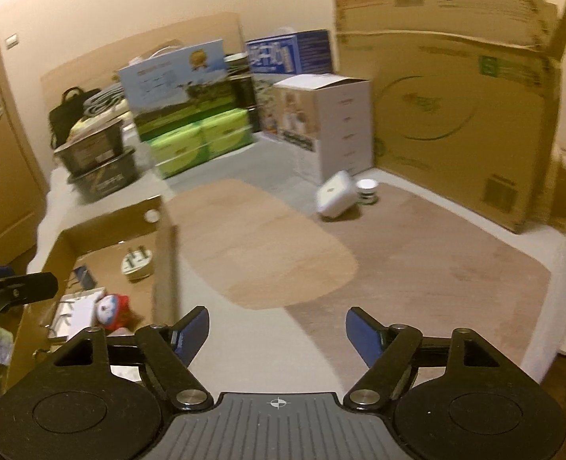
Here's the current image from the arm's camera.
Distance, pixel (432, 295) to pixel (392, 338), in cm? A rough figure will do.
26 cm.
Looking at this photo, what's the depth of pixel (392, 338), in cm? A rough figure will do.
9 cm.
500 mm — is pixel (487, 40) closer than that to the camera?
Yes.
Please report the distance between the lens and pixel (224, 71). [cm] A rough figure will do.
68 cm.
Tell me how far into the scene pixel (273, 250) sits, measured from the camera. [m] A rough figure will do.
0.41 m.
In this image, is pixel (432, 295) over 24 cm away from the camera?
Yes.
